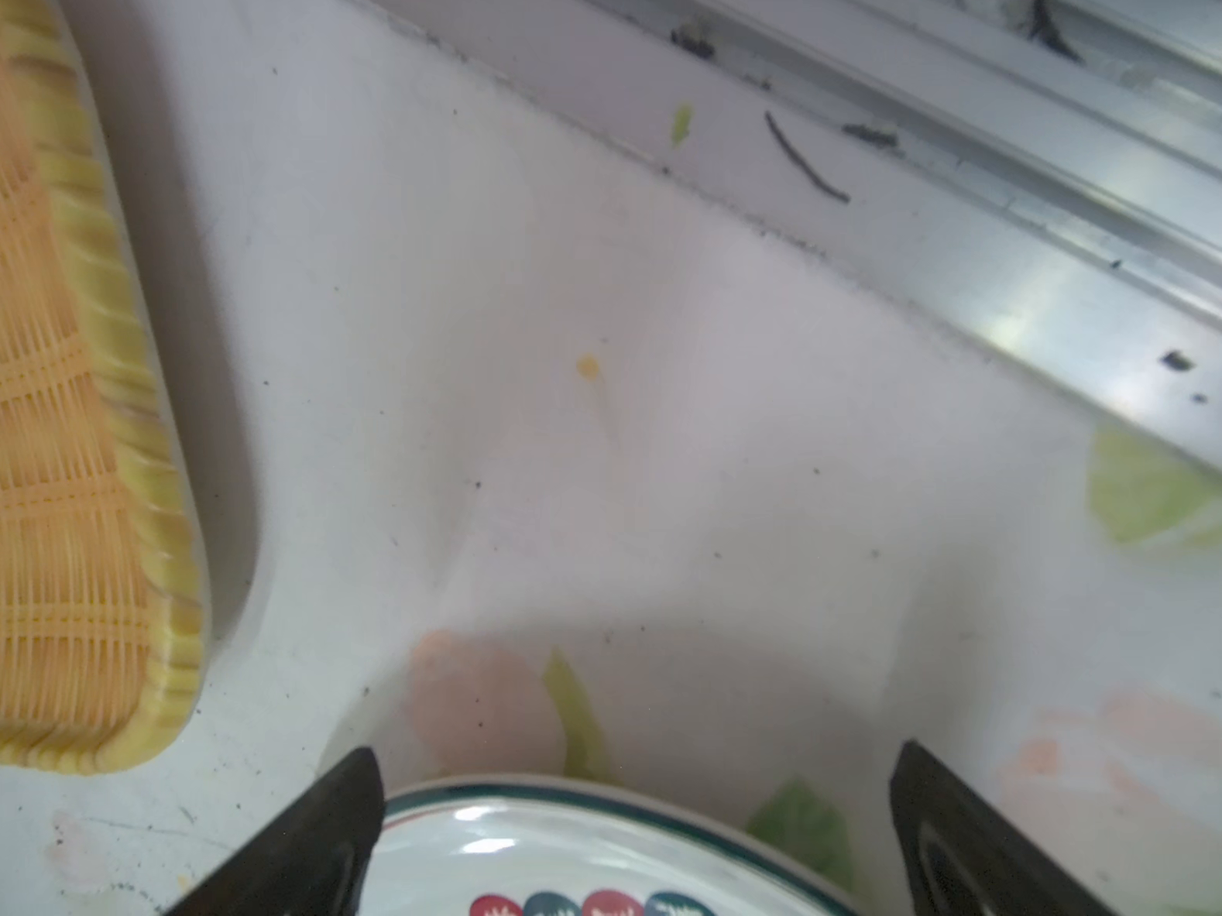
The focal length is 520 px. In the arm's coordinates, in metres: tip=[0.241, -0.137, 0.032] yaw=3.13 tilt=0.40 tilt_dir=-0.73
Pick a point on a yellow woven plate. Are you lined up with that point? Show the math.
Yellow woven plate: at (57, 598)
Where the gripper would land: (659, 699)
Offset right in the picture ~ -0.166 m
Offset up in the picture ~ 0.010 m
Picture right, in the arm's axes = (cos(yaw), sin(yaw)) = (cos(3.13), sin(3.13)) = (-1.000, 0.012)
Picture up, in the arm's axes = (-sin(yaw), cos(yaw)) = (-0.012, -1.000)
Move = offset right * picture right + offset up * picture up = -0.166 * (-1.000, 0.012) + 0.010 * (-0.012, -1.000) = (0.166, -0.012) m
Goal = tip + move = (0.241, -0.137) + (0.166, -0.012) = (0.407, -0.149) m
Length of the move = sqrt(0.166**2 + (-0.012)**2) = 0.166 m
Lined up (within 0.02 m)? 0.166 >= 0.02, so no
